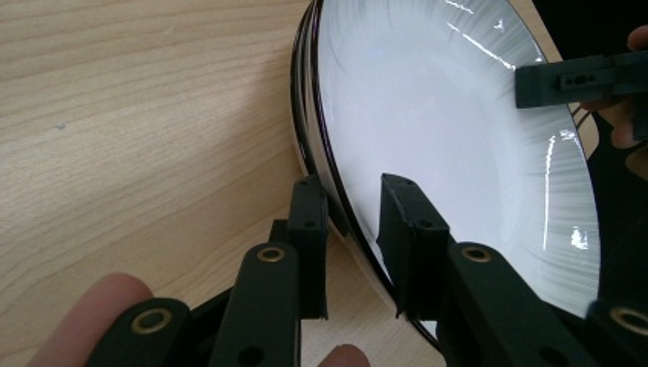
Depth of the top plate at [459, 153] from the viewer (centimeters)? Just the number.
17.8
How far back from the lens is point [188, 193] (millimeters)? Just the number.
133
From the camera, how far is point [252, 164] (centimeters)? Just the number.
15.0
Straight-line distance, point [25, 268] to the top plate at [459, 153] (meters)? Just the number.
0.187
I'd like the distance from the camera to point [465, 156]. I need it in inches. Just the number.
7.0
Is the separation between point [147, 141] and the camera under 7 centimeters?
No
